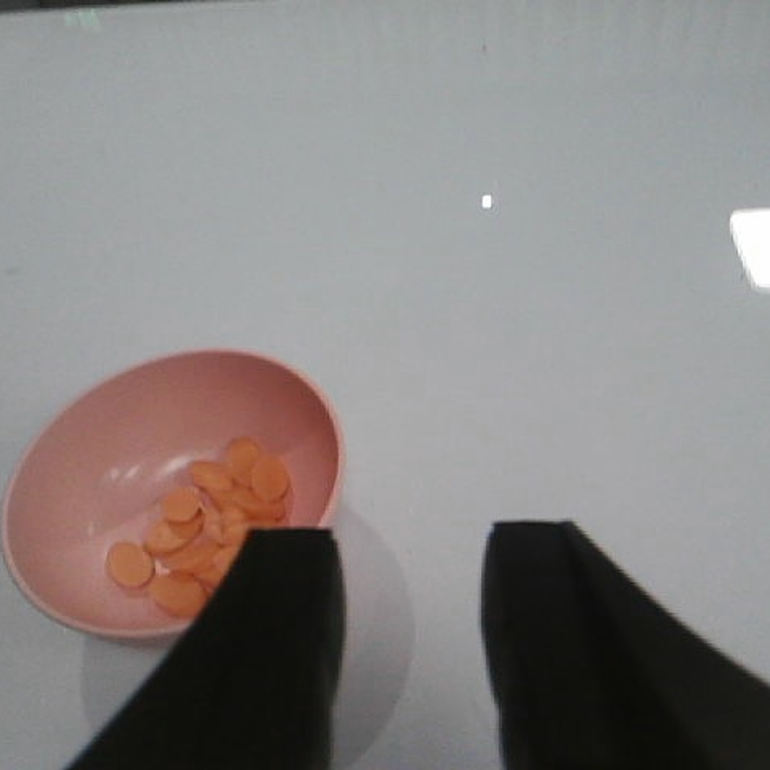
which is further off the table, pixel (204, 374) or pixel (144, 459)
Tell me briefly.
Of pixel (204, 374) and pixel (144, 459), pixel (204, 374) is higher.
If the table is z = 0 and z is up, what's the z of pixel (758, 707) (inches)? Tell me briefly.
Pixel (758, 707) is 9 inches above the table.
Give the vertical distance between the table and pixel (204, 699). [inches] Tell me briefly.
Pixel (204, 699) is 9 inches above the table.
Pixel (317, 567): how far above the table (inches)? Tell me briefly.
Relative to the table, the height of pixel (317, 567) is 9 inches.
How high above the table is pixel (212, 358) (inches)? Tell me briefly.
Pixel (212, 358) is 2 inches above the table.
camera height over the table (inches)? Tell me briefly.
The lens's height over the table is 12 inches.
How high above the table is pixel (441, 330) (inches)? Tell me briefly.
Pixel (441, 330) is 0 inches above the table.
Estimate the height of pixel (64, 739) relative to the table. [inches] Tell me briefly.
Relative to the table, the height of pixel (64, 739) is 0 inches.
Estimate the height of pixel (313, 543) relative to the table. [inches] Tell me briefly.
Measured up from the table, pixel (313, 543) is at 9 inches.
